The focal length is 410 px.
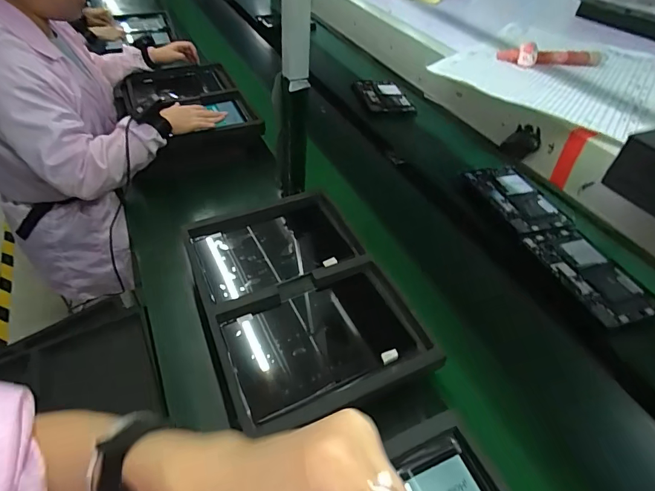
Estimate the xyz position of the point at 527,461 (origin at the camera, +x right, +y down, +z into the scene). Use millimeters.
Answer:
(320, 345, 653)

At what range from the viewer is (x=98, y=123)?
1.074m

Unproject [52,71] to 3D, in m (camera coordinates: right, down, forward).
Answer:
(-0.576, -0.366, 0.855)

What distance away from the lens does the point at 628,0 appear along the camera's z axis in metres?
0.596

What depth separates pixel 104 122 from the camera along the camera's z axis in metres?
1.085

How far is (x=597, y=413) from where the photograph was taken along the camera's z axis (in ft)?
2.156

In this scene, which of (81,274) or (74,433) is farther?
(81,274)

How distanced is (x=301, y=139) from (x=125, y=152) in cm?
39.0

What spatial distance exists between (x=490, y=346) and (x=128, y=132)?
0.879m

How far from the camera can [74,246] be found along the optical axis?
1073 mm

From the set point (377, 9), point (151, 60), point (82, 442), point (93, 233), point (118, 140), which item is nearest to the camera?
point (82, 442)

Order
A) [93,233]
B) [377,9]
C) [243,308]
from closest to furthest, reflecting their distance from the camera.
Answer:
[377,9], [243,308], [93,233]

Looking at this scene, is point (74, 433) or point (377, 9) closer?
point (74, 433)

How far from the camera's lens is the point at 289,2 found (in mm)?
718

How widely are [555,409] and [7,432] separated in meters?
0.734

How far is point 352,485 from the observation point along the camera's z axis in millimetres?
136

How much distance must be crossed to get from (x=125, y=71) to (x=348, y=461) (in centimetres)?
141.1

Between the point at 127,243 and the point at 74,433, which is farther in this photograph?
the point at 127,243

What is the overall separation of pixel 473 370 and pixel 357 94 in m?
1.121

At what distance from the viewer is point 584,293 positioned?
824 mm

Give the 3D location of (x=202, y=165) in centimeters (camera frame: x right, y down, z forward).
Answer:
(-33.0, -21.2, 107.7)

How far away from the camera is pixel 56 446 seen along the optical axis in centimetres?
27.0

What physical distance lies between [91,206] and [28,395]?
0.929 m
